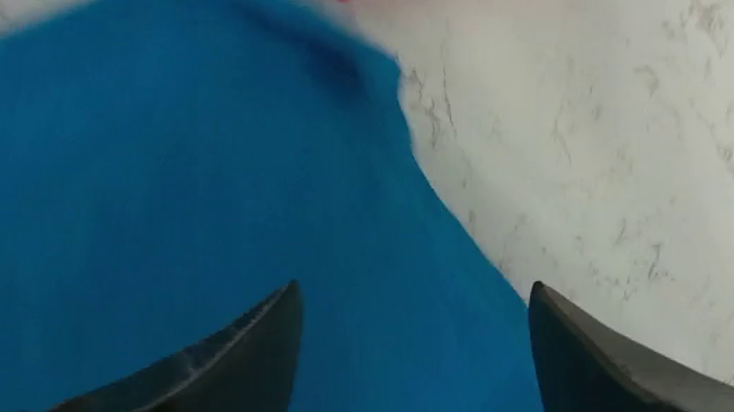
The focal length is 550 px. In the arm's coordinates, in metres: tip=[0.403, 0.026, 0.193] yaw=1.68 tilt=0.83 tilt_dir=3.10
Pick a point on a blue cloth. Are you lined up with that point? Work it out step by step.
Blue cloth: pixel (190, 145)
Going straight down, the gripper lands at: (372, 247)
Offset right in the picture ≈ -0.093 m
Offset up in the picture ≈ 0.055 m
Picture right, in the arm's axes = (cos(yaw), sin(yaw)) = (cos(1.68), sin(1.68)) = (-0.109, 0.994)
Picture up, in the arm's axes = (-sin(yaw), cos(yaw)) = (-0.994, -0.109)
Move = offset right × picture right + offset up × picture up = -0.093 × (-0.109, 0.994) + 0.055 × (-0.994, -0.109) = (-0.045, -0.098) m
Target = tip + move = (0.403, 0.026) + (-0.045, -0.098) = (0.358, -0.072) m
Length of the move = √((-0.045)² + (-0.098)²) = 0.108 m
Lined up (within 0.02 m)? 0.108 ≥ 0.02, so no
